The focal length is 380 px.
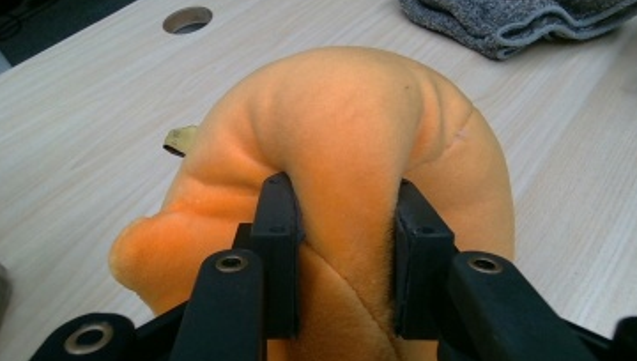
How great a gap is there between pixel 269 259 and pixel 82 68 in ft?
1.143

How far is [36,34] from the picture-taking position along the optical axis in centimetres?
161.0

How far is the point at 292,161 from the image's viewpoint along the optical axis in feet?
0.310

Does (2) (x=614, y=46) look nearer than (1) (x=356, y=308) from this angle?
No

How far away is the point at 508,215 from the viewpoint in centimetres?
12.3

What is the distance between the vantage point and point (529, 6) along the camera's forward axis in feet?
0.913

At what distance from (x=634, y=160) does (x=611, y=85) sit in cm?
6.8

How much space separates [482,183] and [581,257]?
125 millimetres

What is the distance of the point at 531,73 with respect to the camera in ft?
0.931

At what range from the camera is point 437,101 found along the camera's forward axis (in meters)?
0.109

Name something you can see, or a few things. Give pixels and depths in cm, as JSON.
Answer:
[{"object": "grey cloth", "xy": [521, 4], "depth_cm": 28.5}, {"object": "orange plush", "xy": [344, 151], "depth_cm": 8.8}]

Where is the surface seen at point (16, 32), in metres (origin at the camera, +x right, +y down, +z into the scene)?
(-1.337, -0.656, 1.630)

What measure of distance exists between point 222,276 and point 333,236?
29 millimetres

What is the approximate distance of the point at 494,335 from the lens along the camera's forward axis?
55 mm

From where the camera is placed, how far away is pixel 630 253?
19.7 cm

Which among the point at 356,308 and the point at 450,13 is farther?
the point at 450,13

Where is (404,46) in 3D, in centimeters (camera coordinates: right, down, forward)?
(6.9, -10.8, 31.2)

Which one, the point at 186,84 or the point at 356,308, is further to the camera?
the point at 186,84
